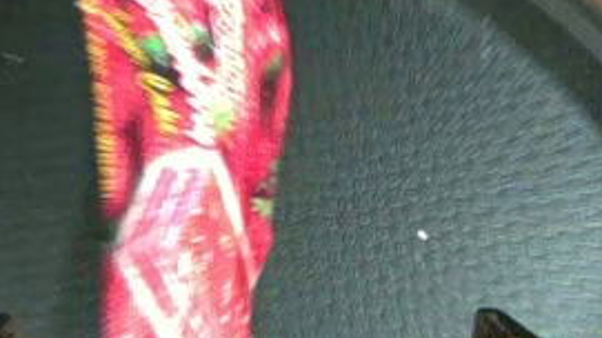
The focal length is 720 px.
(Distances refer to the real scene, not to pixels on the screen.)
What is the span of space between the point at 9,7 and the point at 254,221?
0.308ft

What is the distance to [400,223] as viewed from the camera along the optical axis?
218 mm

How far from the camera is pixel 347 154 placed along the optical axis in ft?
0.71

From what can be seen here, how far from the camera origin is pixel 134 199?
0.19 m

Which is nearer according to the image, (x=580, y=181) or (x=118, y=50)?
(x=118, y=50)

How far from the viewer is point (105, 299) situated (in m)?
0.21

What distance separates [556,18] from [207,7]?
9.9 centimetres

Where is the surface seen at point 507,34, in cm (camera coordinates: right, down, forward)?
(6.2, -4.1, 21.8)

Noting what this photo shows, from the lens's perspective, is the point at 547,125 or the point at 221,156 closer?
the point at 221,156

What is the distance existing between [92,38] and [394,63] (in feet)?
0.29

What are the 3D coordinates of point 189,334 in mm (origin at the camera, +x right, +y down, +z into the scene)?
(-30, 44, 196)

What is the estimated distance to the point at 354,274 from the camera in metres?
0.22

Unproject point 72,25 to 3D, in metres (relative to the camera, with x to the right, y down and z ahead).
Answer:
(-0.067, -0.042, 0.203)

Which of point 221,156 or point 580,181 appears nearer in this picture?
point 221,156

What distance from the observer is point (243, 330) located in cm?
20.4

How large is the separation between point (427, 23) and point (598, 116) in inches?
2.29

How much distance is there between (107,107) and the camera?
202 mm

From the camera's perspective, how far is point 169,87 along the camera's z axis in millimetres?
196

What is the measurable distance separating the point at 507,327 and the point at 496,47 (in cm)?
14.5

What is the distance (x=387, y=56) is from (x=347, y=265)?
6.3 cm

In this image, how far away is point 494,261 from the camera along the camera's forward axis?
0.22 m
